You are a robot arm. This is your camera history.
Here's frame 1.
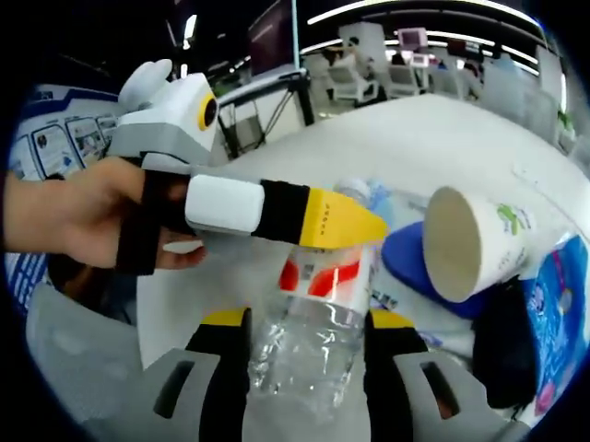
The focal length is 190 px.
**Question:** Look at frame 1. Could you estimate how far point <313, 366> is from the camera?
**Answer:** Maybe 75 mm.

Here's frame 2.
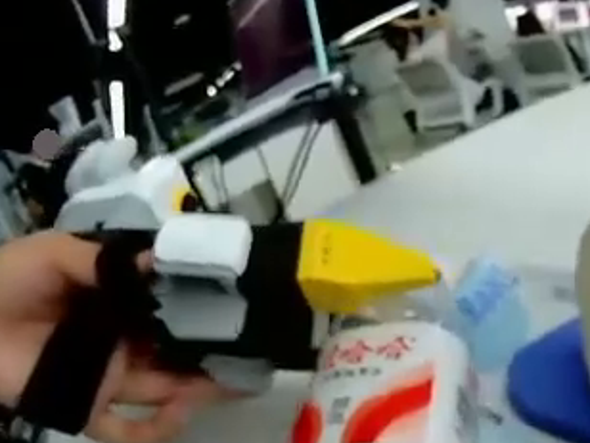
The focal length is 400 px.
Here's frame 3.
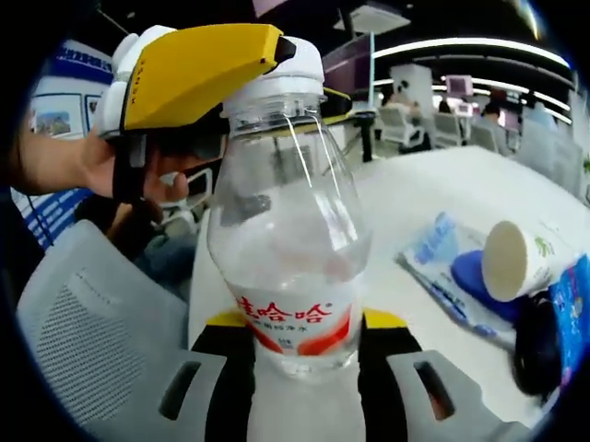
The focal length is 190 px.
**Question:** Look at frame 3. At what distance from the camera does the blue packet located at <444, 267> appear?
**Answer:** It's roughly 163 mm from the lens.

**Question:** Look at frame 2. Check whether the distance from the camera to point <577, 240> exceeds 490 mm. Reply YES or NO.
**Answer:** NO

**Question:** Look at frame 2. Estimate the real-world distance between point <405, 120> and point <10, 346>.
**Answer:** About 4793 mm, straight-line.

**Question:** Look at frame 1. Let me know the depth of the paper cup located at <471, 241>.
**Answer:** 75 mm from the camera.

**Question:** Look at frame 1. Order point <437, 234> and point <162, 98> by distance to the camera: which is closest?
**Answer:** Point <162, 98>, by the look of it.

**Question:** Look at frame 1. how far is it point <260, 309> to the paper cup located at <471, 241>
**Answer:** approx 157 mm

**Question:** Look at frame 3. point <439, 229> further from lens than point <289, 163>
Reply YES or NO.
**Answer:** YES

